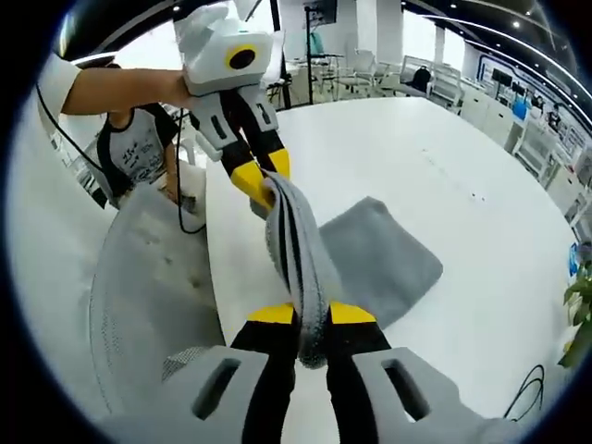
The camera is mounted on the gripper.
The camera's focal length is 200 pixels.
<question>depth from camera for the point at (170, 335)
Answer in mm. Reply in plain English.</question>
<answer>Somewhere near 175 millimeters.</answer>
<question>What distance is the point at (453, 191) from the camera at? Answer in mm. Reply in plain English.</question>
<answer>Roughly 369 millimeters from the viewpoint.</answer>
<question>Estimate the distance between the camera and the point at (361, 94). Answer in mm. Reply in plain English.</question>
<answer>About 2937 millimeters from the camera.</answer>
